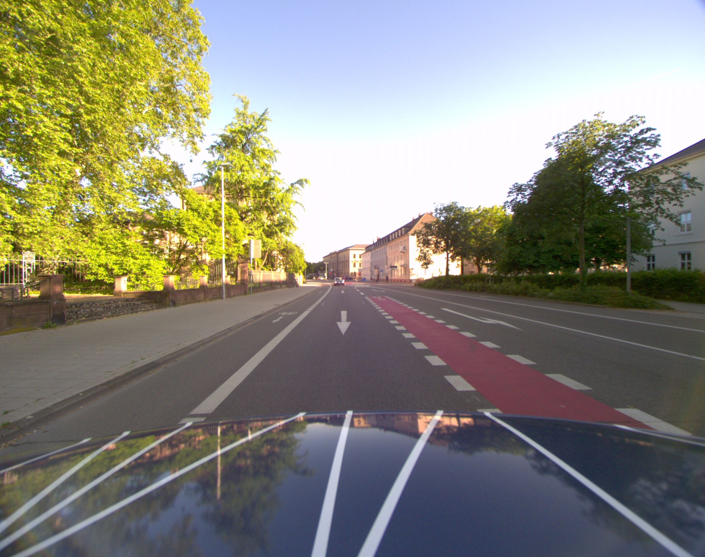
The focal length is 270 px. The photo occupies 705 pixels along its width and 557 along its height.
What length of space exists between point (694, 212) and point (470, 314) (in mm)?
33815

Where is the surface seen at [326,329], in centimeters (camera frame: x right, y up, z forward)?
(-82, -160, 841)

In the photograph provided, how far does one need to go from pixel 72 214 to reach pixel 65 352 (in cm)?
2679

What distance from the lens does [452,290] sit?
2886 centimetres

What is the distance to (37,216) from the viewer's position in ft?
62.0

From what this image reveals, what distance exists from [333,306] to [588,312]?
11.9m

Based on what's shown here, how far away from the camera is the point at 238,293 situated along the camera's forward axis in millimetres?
19663

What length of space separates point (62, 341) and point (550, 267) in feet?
109

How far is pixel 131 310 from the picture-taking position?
1065 cm

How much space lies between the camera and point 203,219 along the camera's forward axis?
1644 cm

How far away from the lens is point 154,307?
38.5 feet

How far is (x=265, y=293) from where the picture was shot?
24107 millimetres

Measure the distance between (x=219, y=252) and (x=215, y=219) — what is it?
3207mm

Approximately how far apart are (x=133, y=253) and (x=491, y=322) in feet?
58.9

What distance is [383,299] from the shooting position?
17.9m

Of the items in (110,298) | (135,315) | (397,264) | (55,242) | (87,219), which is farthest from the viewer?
(397,264)

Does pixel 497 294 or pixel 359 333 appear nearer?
pixel 359 333

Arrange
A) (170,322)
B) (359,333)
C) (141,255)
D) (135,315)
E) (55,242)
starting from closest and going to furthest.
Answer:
(359,333)
(170,322)
(135,315)
(141,255)
(55,242)

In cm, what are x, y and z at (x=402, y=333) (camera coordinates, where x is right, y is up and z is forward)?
(142, -156, 756)

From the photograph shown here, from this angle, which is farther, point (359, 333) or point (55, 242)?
point (55, 242)

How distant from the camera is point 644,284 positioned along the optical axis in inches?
645

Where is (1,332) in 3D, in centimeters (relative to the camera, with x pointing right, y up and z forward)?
(-837, -129, 631)

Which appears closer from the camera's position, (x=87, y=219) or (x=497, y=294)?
(x=497, y=294)
